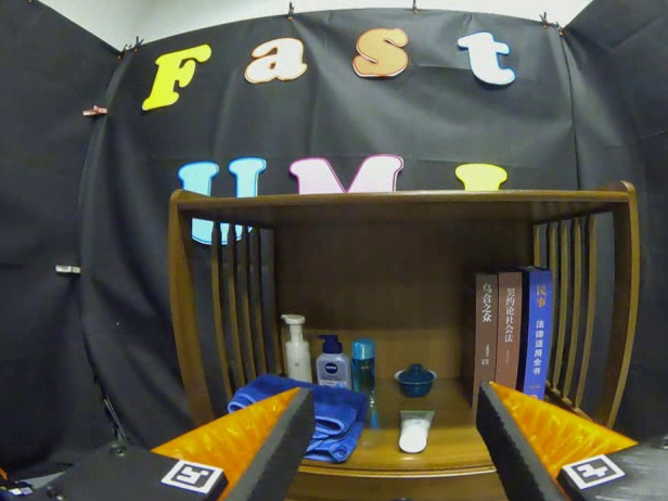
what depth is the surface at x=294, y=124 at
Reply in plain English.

Around 1187 mm.

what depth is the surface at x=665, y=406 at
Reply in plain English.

Around 540 mm.

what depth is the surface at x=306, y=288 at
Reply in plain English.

Around 740 mm.

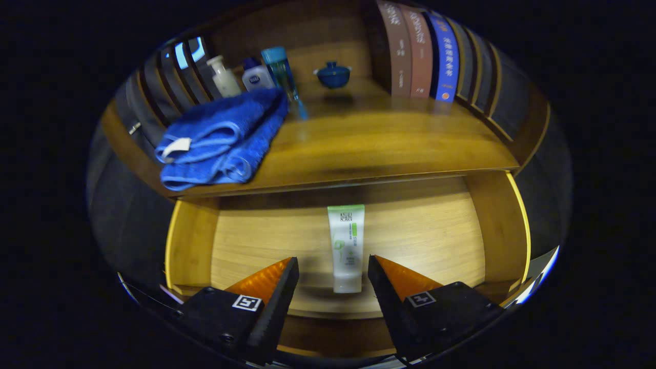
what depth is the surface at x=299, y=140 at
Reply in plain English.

Around 187 mm.

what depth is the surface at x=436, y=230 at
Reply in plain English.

Around 217 mm.

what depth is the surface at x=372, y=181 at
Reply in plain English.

Around 145 mm.

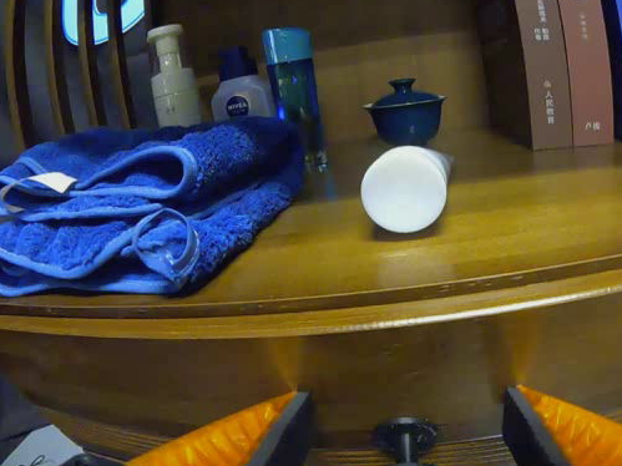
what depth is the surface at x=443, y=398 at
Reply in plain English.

Around 126 mm.

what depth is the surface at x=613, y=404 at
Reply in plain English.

Around 114 mm.

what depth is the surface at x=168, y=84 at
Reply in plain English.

Around 339 mm.

